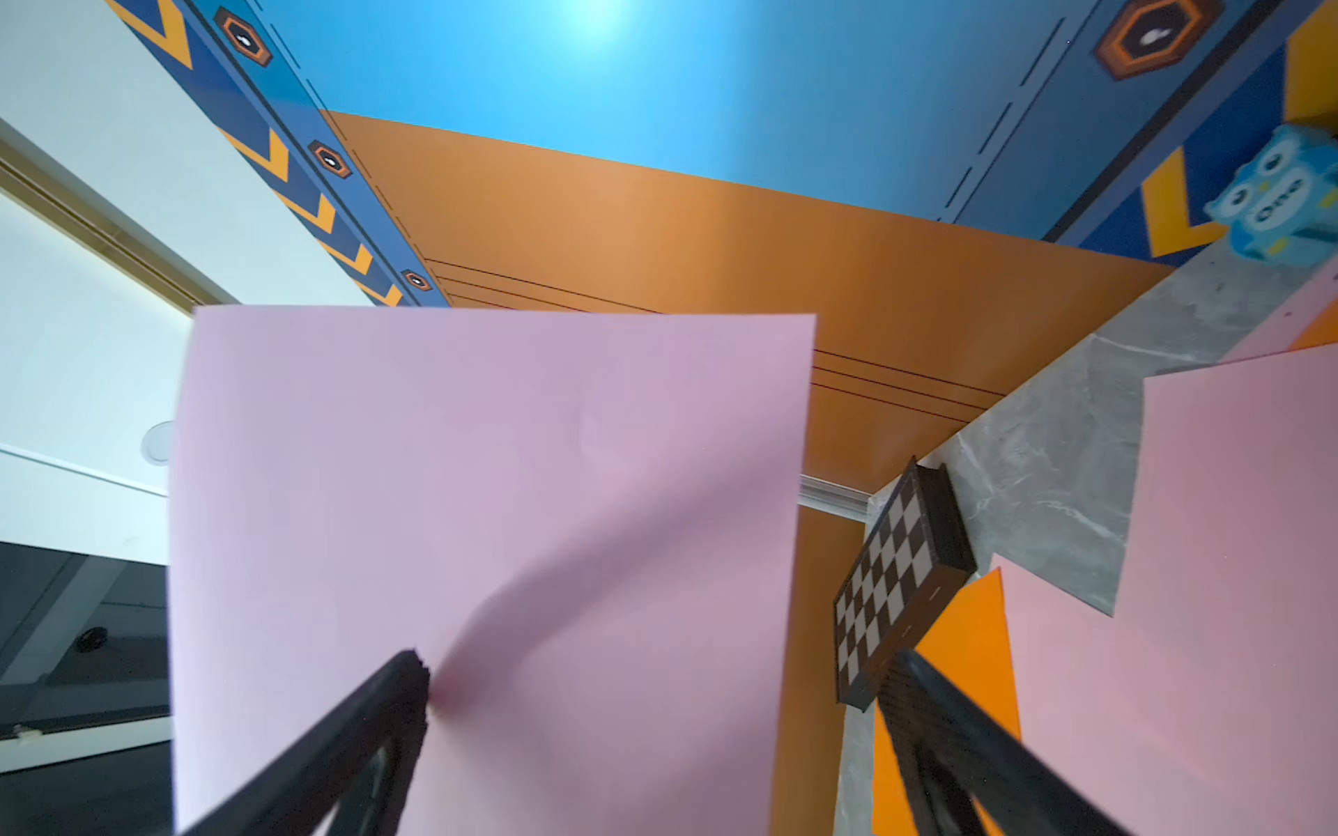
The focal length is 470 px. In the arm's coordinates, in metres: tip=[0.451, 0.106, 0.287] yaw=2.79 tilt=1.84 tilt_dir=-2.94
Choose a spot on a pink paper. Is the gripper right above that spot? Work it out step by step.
Pink paper: at (509, 494)
Spot straight below the gripper: (657, 675)
Error right in the picture ~ 0.021 m (as if seen from straight overhead; perspective puts the point's pixel left of the landing spot)
Error up in the picture ~ -0.010 m (as if seen from straight overhead; perspective puts the point's pixel above the landing spot)
Picture right, in the arm's axes = (cos(yaw), sin(yaw)) = (cos(2.79), sin(2.79)) = (-0.939, 0.344)
Picture up, in the arm's axes = (-sin(yaw), cos(yaw)) = (-0.344, -0.939)
Move = error right * picture right + error up * picture up = 0.021 * (-0.939, 0.344) + (-0.010) * (-0.344, -0.939) = (-0.016, 0.017) m
Goal = tip + move = (0.451, 0.106) + (-0.016, 0.017) = (0.435, 0.123) m
Length of the move = sqrt((-0.016)**2 + 0.017**2) = 0.023 m
Lined up (within 0.02 m)? 0.023 >= 0.02, so no
